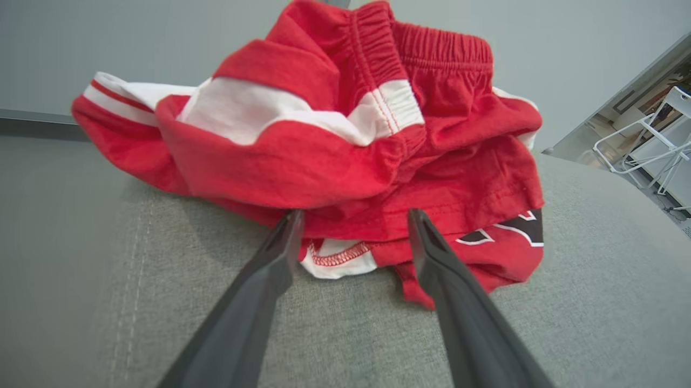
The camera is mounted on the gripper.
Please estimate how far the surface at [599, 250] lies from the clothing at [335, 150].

366 millimetres

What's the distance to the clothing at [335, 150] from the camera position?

104 millimetres

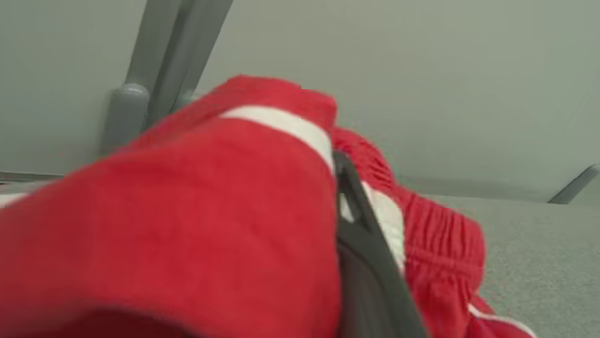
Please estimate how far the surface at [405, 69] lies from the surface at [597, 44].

350 millimetres

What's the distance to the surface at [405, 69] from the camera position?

617 millimetres

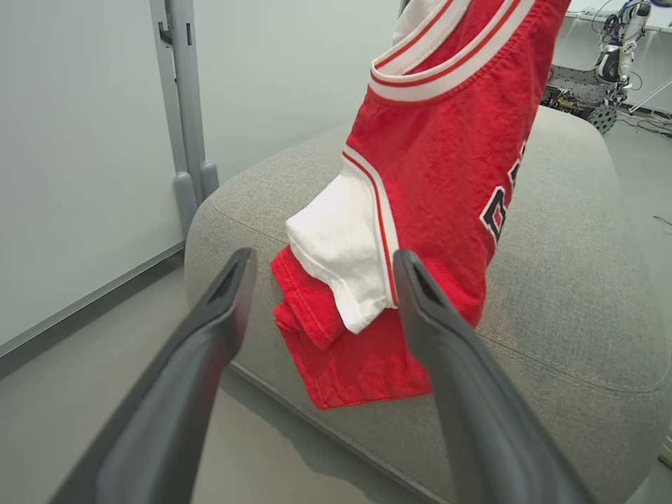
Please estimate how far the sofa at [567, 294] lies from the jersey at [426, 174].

185 millimetres

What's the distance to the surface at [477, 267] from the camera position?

254 millimetres

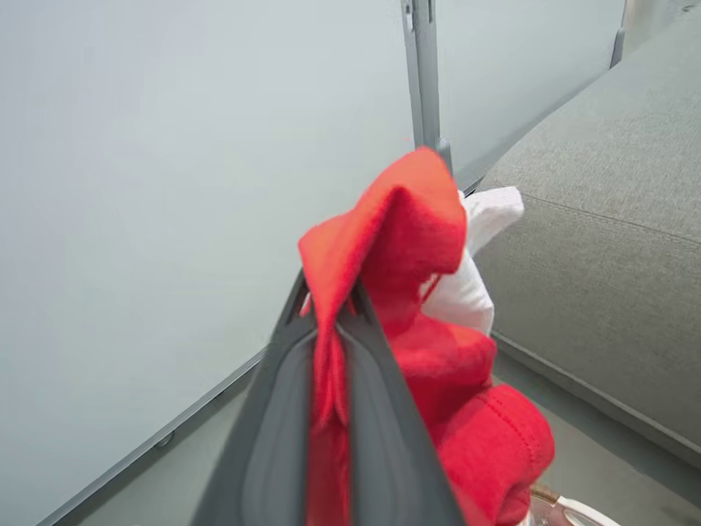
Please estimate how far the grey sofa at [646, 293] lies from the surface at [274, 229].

455 millimetres

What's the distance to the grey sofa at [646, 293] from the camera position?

349 millimetres

